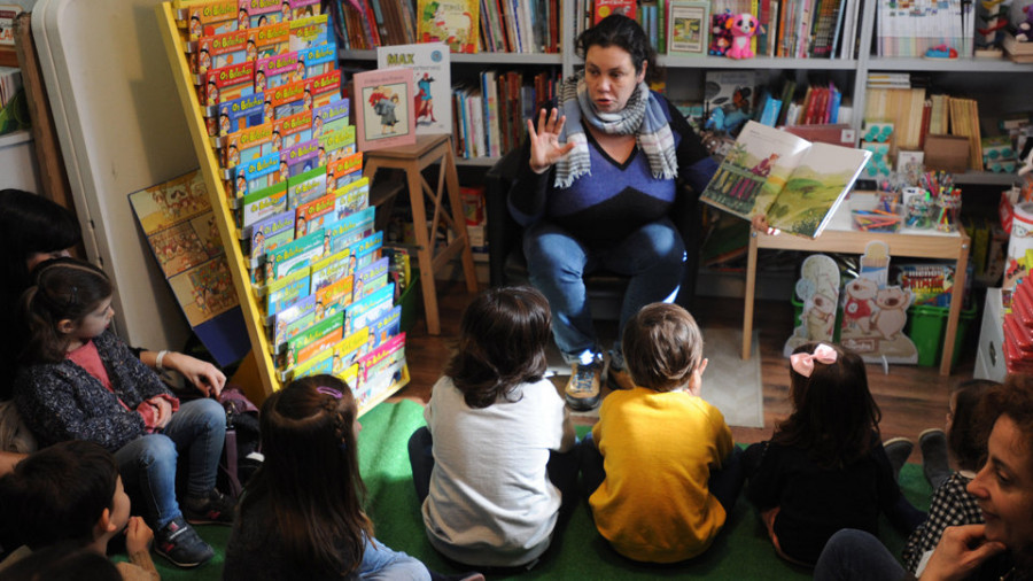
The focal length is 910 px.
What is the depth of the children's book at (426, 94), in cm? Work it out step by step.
Edges: (416, 44), (417, 134)
True span ~ 33.0 cm
Span in pixels = sqrt((417 - 416)**2 + (134 - 44)**2) = 90 px
Distance = focal length * true span / span in pixels = 910 * 33.0 / 90 = 333.7 cm
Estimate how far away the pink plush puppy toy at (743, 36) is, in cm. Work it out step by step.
Edges: (743, 13), (741, 59)
True span ~ 16.7 cm
Span in pixels = sqrt((743 - 741)**2 + (59 - 13)**2) = 46 px
Distance = focal length * true span / span in pixels = 910 * 16.7 / 46 = 330.4 cm
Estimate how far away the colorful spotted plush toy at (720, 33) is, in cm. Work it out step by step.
Edges: (724, 11), (720, 56)
True span ~ 16.4 cm
Span in pixels = sqrt((724 - 720)**2 + (56 - 11)**2) = 45 px
Distance = focal length * true span / span in pixels = 910 * 16.4 / 45 = 331.6 cm
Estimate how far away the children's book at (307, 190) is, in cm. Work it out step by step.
Edges: (324, 167), (288, 208)
True span ~ 15.6 cm
Span in pixels = sqrt((324 - 288)**2 + (208 - 167)**2) = 55 px
Distance = focal length * true span / span in pixels = 910 * 15.6 / 55 = 258.1 cm
